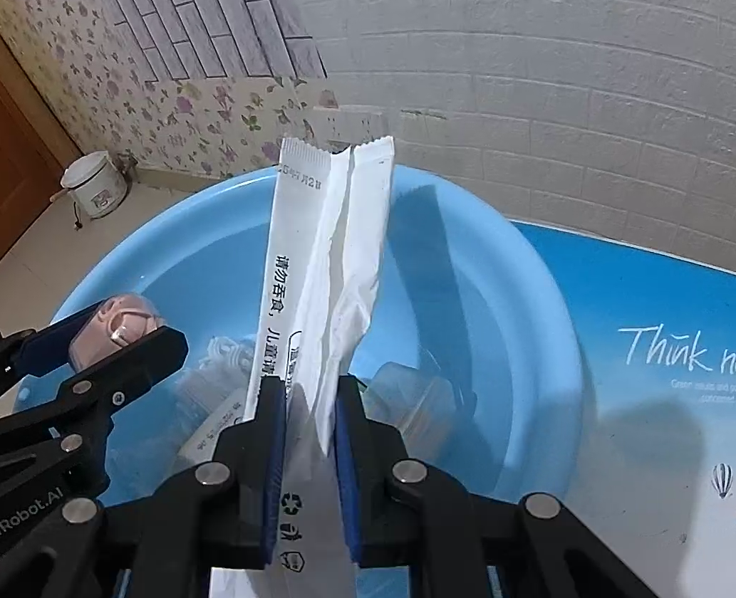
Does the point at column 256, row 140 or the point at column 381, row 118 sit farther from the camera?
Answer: The point at column 256, row 140
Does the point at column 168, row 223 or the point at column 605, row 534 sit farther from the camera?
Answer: The point at column 168, row 223
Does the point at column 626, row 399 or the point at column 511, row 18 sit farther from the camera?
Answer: The point at column 511, row 18
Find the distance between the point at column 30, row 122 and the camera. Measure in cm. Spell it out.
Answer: One hundred forty-eight centimetres
